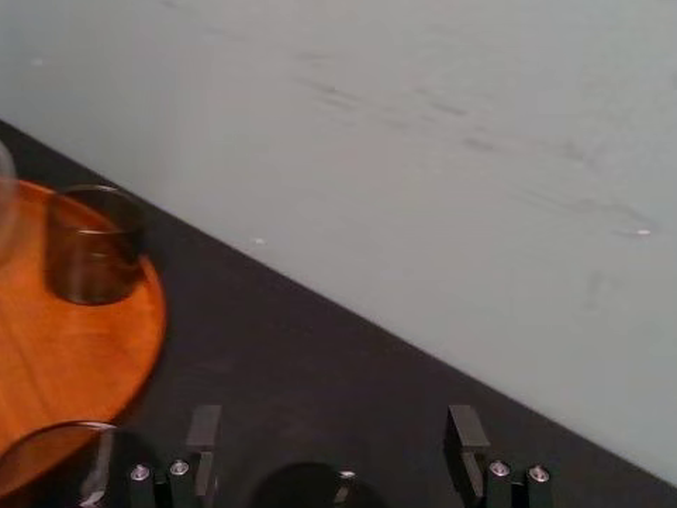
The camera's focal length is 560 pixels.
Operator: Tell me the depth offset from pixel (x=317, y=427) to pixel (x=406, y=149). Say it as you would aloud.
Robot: Eight centimetres
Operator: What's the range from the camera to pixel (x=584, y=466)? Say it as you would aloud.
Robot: Thirty-eight centimetres
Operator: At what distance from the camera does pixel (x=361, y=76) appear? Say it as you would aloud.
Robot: Forty-one centimetres
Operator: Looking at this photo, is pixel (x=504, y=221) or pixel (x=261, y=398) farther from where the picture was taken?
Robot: Pixel (x=504, y=221)
